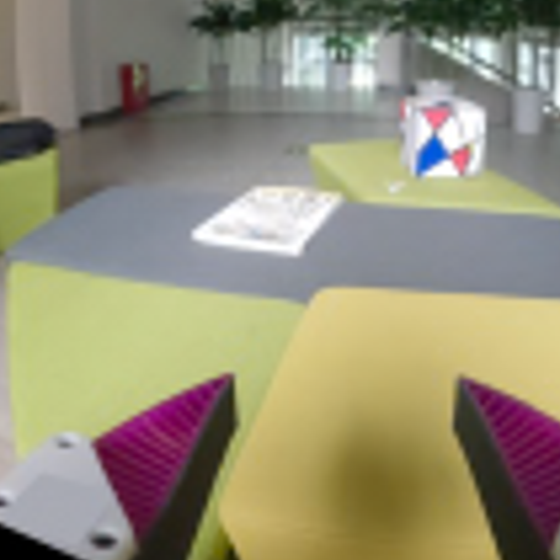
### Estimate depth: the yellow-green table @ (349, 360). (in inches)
22.4 inches

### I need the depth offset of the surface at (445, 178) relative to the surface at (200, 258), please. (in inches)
14.7 inches

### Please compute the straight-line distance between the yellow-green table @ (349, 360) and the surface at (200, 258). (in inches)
17.4 inches

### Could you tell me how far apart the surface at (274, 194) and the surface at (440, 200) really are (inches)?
16.8 inches

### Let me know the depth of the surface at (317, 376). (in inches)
21.7 inches

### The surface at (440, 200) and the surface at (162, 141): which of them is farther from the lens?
The surface at (162, 141)

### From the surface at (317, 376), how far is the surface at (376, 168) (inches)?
39.7 inches

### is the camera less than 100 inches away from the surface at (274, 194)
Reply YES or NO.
YES

